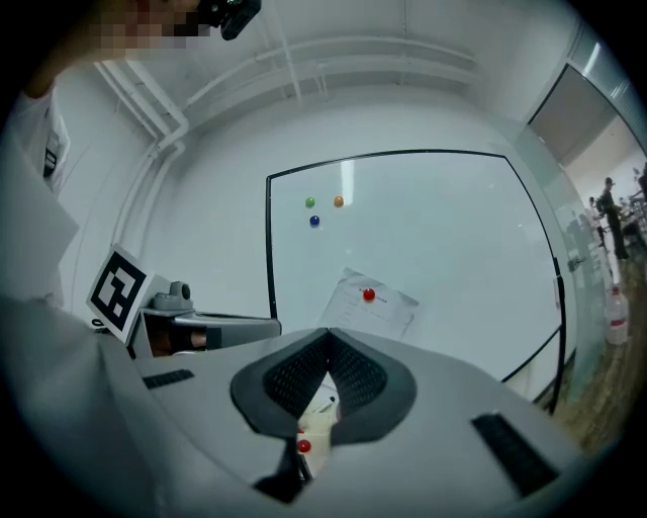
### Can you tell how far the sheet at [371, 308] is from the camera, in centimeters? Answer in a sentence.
The camera is separated from the sheet at [371, 308] by 36.6 centimeters.

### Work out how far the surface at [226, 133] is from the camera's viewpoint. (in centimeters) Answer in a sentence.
By my estimate, the surface at [226, 133] is 72.2 centimeters from the camera.

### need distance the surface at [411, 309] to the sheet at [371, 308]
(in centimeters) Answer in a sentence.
The real-world distance between the surface at [411, 309] and the sheet at [371, 308] is approximately 10.7 centimeters.

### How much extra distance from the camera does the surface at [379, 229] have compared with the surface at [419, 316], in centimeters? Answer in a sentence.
Relative to the camera, the surface at [379, 229] is deeper than the surface at [419, 316] by 7.3 centimeters.

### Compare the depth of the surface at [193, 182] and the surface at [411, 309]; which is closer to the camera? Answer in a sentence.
Comparing the surface at [193, 182] and the surface at [411, 309], the smaller distance from the camera belongs to the surface at [411, 309].

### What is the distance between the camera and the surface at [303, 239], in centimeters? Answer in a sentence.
The surface at [303, 239] has a depth from the camera of 44.0 centimeters.

